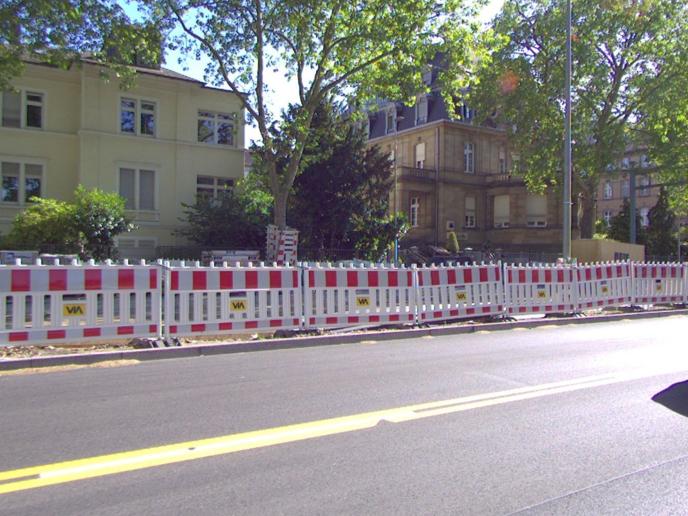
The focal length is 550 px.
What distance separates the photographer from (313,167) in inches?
1085

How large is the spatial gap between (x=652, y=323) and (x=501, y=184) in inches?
1269

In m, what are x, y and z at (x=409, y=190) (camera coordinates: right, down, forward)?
(5.09, -5.08, 43.72)

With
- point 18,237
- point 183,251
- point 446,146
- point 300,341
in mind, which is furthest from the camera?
point 446,146

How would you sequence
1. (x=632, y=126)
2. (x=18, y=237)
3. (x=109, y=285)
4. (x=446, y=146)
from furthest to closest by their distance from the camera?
(x=446, y=146) → (x=632, y=126) → (x=18, y=237) → (x=109, y=285)

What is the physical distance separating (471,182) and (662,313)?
3075cm

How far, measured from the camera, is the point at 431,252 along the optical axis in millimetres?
27246

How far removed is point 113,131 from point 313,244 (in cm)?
1168

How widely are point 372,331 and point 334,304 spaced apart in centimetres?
934

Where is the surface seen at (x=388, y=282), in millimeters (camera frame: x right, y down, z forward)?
(752, 405, 9532)

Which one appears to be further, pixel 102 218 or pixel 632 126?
pixel 632 126

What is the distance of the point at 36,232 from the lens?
21626 millimetres

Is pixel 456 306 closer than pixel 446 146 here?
Yes

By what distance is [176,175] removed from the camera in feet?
93.6

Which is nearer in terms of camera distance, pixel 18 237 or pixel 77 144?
pixel 18 237

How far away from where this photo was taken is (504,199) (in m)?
42.9

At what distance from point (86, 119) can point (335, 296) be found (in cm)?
1500

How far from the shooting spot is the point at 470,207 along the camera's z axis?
43457 mm

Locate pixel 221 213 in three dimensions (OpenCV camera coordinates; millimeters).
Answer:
(-5959, -2066, 26508)

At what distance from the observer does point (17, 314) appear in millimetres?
14653

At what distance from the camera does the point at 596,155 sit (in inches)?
1216

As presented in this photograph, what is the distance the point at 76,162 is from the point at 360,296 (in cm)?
1621

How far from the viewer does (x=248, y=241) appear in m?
26.8
